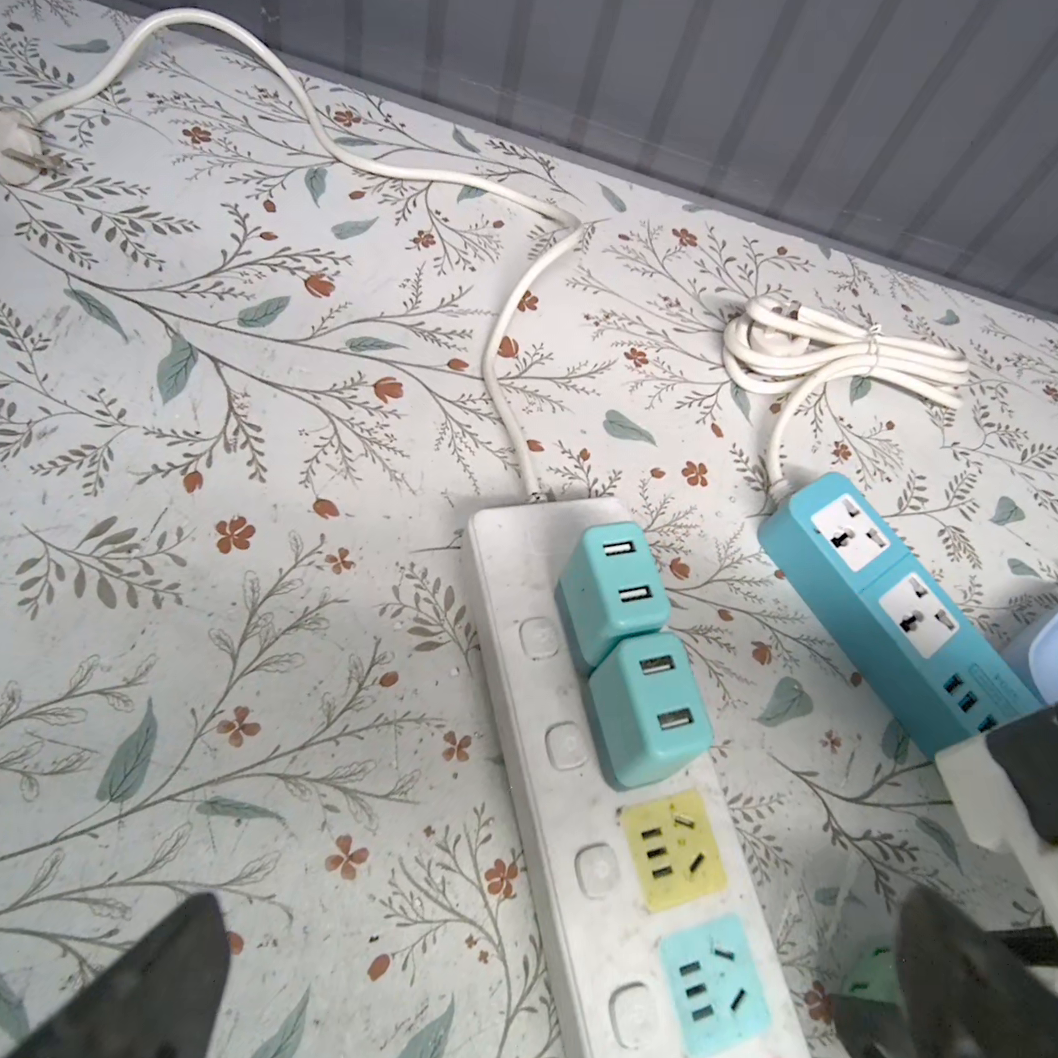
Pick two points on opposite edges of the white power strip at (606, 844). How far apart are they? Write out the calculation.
True span ≈ 7.9 cm
Opposite edges: (531, 869), (726, 805)
Apparent span = √((726 − 531)² + (869 − 805)²) = 205 px
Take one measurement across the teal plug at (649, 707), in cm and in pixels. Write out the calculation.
True span ≈ 4.0 cm
Opposite edges: (594, 722), (700, 695)
Apparent span = √((700 − 594)² + (722 − 695)²) = 109 px
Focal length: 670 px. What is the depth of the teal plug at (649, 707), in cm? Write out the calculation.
Distance = focal length × true span / apparent span = 670 × 4.0 / 109 = 24.6 cm
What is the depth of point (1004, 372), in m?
0.505
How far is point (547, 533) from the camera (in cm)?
29.9
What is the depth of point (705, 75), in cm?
47.7
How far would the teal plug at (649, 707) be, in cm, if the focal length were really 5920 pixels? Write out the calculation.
Distance = focal length × true span / apparent span = 5920 × 4.0 / 109 = 217.2 cm
